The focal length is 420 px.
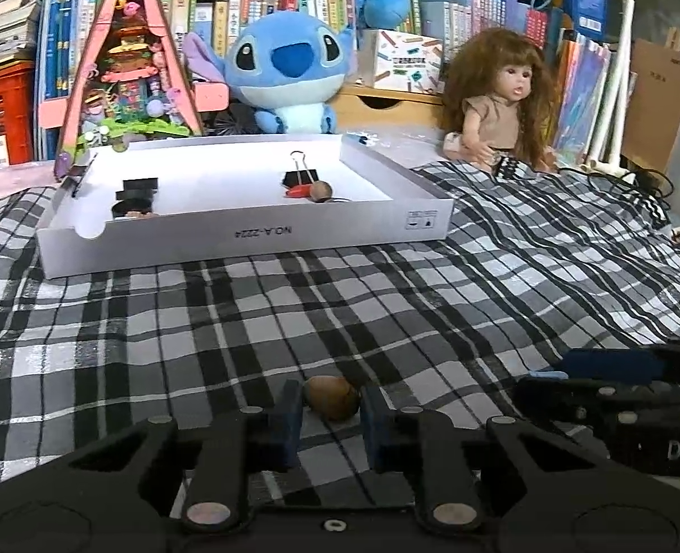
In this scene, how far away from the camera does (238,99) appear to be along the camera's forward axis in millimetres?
468

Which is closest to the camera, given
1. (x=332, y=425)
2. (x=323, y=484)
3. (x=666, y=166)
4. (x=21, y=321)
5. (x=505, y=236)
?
(x=323, y=484)

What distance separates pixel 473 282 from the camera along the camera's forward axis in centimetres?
28.0

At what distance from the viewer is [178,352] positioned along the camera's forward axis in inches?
7.48

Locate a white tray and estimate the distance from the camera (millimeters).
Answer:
(247, 233), 264 millimeters

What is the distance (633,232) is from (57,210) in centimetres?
60.6

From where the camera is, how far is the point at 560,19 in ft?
2.113

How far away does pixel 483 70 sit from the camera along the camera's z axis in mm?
537

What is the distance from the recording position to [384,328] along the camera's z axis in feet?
0.737

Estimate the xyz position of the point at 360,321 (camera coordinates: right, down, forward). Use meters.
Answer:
(0.011, 0.024, 0.228)

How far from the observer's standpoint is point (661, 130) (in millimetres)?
631

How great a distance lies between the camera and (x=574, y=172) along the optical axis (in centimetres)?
62.5

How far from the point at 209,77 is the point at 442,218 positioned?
329 millimetres

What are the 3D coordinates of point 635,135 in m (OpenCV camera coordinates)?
(0.633, -0.306, 0.699)

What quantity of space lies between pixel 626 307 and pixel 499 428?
10.92 inches

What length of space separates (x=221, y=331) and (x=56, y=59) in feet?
1.542

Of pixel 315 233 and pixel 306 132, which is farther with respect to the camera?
pixel 306 132

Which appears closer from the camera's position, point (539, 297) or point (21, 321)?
point (21, 321)
